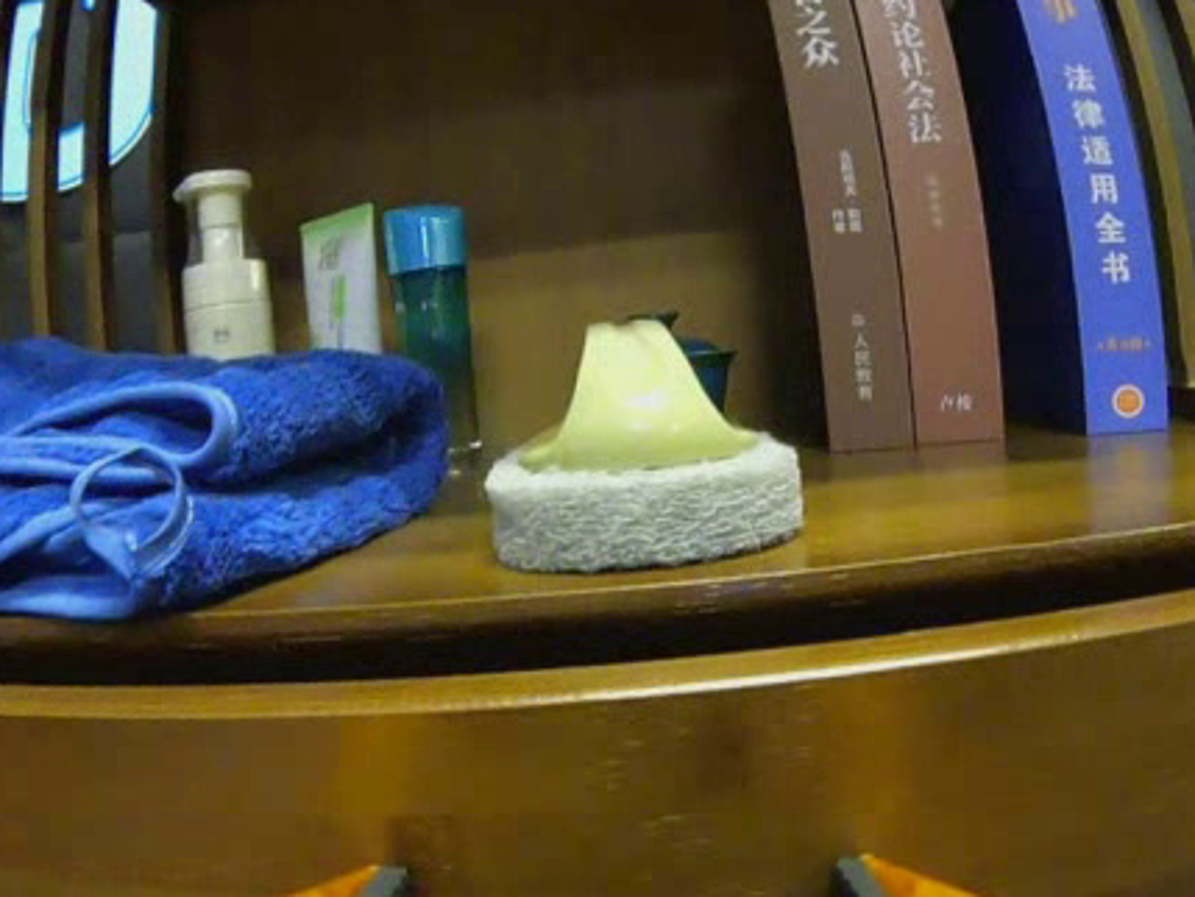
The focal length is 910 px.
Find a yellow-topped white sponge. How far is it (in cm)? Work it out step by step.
Pixel: (639, 472)
Edges: (511, 452), (776, 439)
Size in the image = √((776 − 511)² + (452 − 439)²) = 265 px
Physical size ≈ 6.0 cm
Distance from the camera = focal length × physical size ÷ size in the image = 910 × 6.0 ÷ 265 = 20.6 cm
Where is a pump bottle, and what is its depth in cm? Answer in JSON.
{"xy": [221, 274], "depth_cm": 40.0}
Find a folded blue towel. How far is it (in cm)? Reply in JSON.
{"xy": [104, 480], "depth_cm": 19.1}
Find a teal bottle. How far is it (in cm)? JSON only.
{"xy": [433, 299], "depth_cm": 40.8}
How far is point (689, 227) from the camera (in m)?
0.500
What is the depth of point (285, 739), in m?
0.137
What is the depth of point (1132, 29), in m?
0.327
